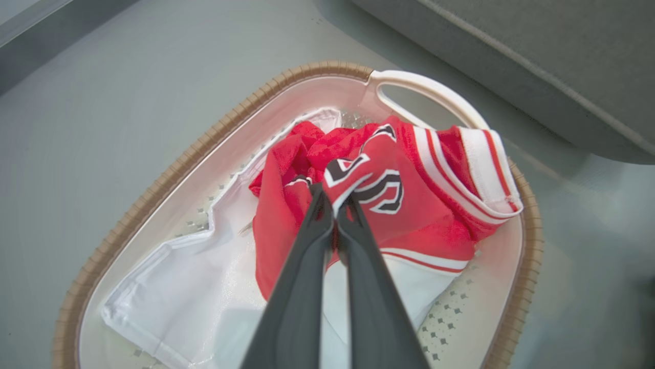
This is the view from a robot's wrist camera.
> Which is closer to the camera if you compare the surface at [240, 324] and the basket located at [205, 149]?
The basket located at [205, 149].
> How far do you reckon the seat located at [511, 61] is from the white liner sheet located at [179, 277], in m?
Around 0.41 metres.
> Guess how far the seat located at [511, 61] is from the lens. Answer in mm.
Around 275 millimetres.
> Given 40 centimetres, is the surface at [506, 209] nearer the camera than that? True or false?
True.
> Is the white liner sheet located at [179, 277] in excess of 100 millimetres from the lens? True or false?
True.
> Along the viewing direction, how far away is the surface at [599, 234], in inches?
Around 14 inches.
